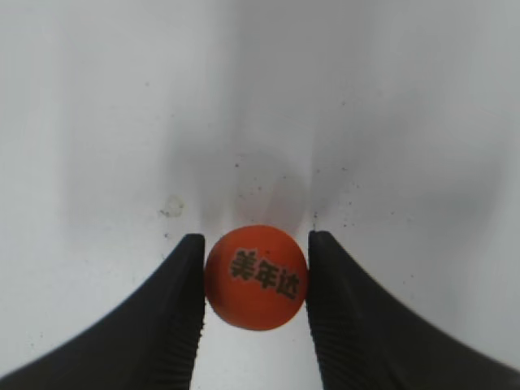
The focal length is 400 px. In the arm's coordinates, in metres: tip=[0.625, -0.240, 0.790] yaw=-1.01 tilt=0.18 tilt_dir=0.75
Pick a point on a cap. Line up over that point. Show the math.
Cap: pixel (257, 277)
Spot straight below the gripper: (258, 266)
Gap right in the picture ≈ 0.000 m
Gap up in the picture ≈ 0.004 m
Picture right, in the arm's axes = (cos(yaw), sin(yaw)) = (cos(-1.01), sin(-1.01)) = (0.532, -0.847)
Picture up, in the arm's axes = (-sin(yaw), cos(yaw)) = (0.847, 0.532)
Move = gap right × picture right + gap up × picture up = 0.000 × (0.532, -0.847) + 0.004 × (0.847, 0.532) = (0.003, 0.002) m
Goal = tip + move = (0.625, -0.240) + (0.003, 0.002) = (0.628, -0.238) m
Distance to move = √(0.003² + 0.002²) = 0.004 m
Lined up already (within 0.02 m)? 0.004 < 0.02, so yes
